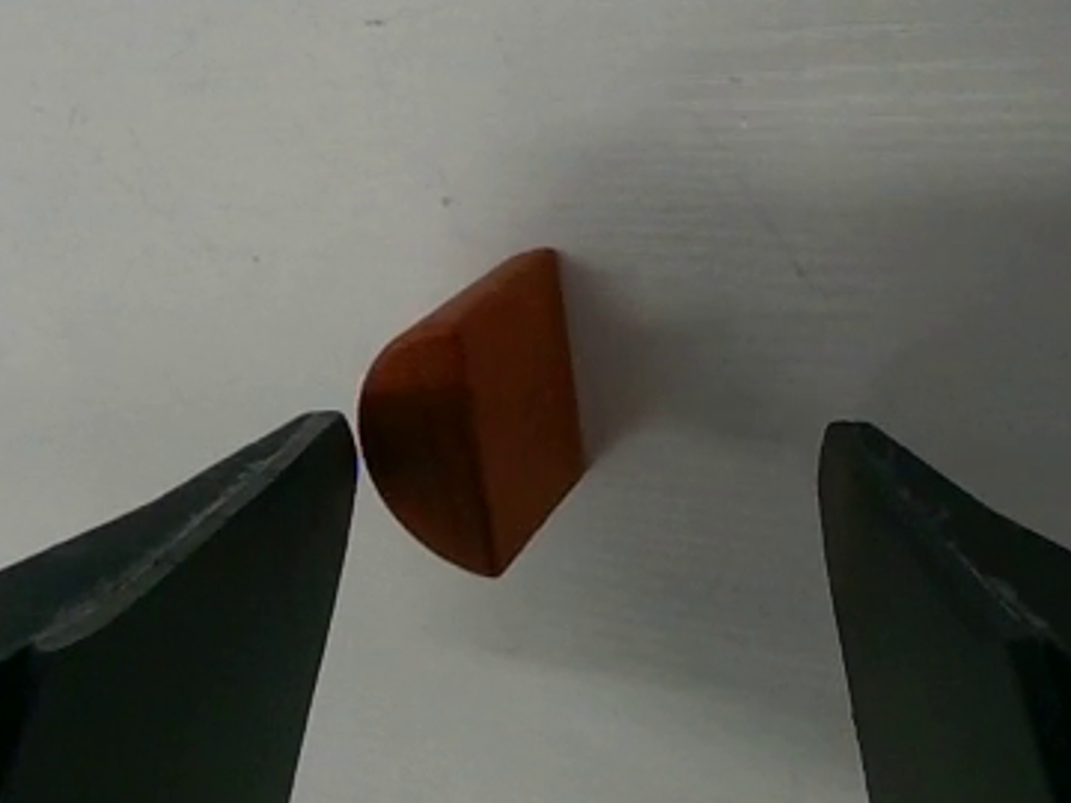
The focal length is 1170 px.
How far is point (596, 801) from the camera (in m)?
0.20
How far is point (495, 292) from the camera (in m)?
0.15
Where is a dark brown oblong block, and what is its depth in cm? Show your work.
Location: (471, 411)
Edge pixels: (454, 299), (488, 574)
Apparent size = √((488 − 454)² + (574 − 299)²) = 277 px
Real size ≈ 3.6 cm
Depth = focal length × real size ÷ apparent size = 1170 × 3.6 ÷ 277 = 15.2 cm
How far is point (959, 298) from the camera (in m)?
0.14
